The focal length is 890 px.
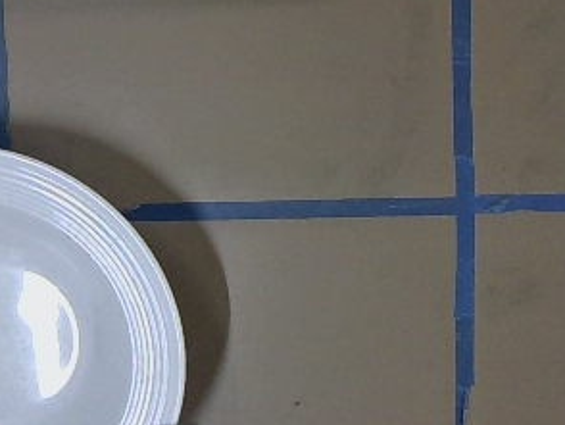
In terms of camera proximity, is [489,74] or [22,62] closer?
[489,74]

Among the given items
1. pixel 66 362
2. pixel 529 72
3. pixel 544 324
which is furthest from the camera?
pixel 66 362

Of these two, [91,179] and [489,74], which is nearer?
[489,74]

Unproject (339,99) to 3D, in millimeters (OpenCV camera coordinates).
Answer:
(29, -60, 467)

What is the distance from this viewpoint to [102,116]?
485 millimetres

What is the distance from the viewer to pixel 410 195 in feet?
1.56

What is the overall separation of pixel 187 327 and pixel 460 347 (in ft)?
0.49

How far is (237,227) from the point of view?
490mm

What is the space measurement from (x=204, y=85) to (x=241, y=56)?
25 mm

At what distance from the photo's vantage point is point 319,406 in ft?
1.67

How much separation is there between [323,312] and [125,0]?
196mm

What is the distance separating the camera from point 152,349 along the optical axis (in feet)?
1.59

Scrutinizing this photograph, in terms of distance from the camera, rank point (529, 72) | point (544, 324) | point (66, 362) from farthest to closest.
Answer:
point (66, 362), point (544, 324), point (529, 72)

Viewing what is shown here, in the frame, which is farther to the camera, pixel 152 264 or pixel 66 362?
pixel 66 362

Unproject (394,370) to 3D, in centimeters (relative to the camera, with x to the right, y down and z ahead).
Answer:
(6.2, 8.7, 49.8)

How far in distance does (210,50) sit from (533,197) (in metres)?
0.19

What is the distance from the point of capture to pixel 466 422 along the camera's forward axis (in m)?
0.50

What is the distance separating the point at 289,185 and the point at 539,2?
0.538 feet

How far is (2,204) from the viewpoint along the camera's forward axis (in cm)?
47.9

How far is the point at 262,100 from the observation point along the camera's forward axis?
0.47 metres

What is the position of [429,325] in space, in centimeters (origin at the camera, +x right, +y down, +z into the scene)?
(8.0, 6.2, 49.0)

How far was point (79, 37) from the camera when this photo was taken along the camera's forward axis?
47.7 cm

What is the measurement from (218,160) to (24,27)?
0.12 m
